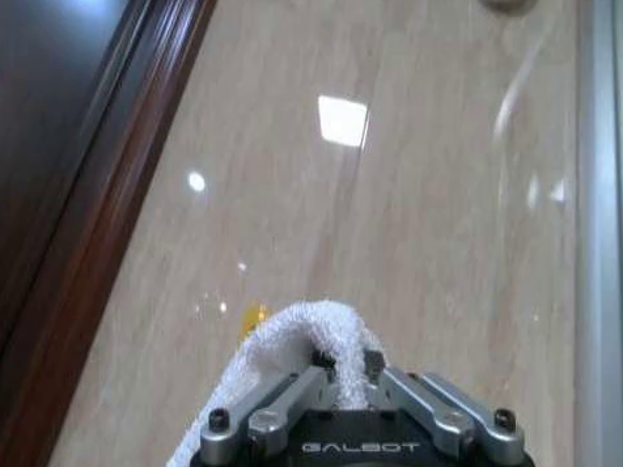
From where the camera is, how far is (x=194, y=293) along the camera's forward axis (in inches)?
19.44

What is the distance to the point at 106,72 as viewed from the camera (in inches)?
28.51

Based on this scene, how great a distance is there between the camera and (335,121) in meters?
0.546

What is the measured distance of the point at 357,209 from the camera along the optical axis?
50.7 cm

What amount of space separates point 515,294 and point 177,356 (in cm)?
37.3

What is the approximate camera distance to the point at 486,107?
0.530m

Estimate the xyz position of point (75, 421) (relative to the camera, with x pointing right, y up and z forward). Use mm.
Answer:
(-250, -150, 460)

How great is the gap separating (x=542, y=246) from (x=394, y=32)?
287 millimetres

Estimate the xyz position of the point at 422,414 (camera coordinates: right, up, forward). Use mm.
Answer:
(40, -48, 152)

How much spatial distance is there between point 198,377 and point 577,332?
0.402 m

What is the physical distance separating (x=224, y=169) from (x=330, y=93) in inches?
6.18

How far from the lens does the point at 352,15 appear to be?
0.597 meters

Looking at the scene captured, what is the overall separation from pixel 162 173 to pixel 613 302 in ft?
1.711

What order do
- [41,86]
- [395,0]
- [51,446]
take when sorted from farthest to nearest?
[41,86], [395,0], [51,446]

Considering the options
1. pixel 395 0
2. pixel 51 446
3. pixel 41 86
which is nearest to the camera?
pixel 51 446

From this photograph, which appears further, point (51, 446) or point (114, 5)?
point (114, 5)

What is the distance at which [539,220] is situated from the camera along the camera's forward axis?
47.8 cm

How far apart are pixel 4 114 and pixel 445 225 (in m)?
0.716

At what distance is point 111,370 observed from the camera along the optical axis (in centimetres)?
47.3

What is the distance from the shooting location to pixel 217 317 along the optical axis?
48.3 centimetres

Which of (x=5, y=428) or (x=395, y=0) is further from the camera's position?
(x=395, y=0)

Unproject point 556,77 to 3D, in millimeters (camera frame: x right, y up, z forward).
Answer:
(317, 151, 533)

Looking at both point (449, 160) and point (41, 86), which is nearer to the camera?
point (449, 160)
